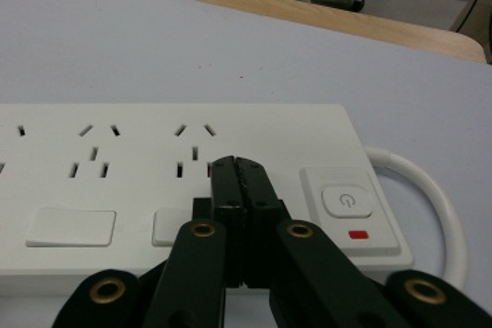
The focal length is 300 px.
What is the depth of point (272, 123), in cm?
14.1
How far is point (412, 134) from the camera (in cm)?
17.3
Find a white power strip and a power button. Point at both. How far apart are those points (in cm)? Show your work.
White power strip: pixel (60, 185), depth ≈ 11.8 cm
Power button: pixel (346, 198), depth ≈ 11.3 cm
Offset across the image ≈ 11.2 cm
Depth offset = 11.8 - 11.3 = 0.5 cm
Distance = sqrt(offset across the image^2 + depth offset^2) = sqrt(11.2^2 + 0.5^2) = 11.2 cm
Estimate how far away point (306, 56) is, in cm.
22.3
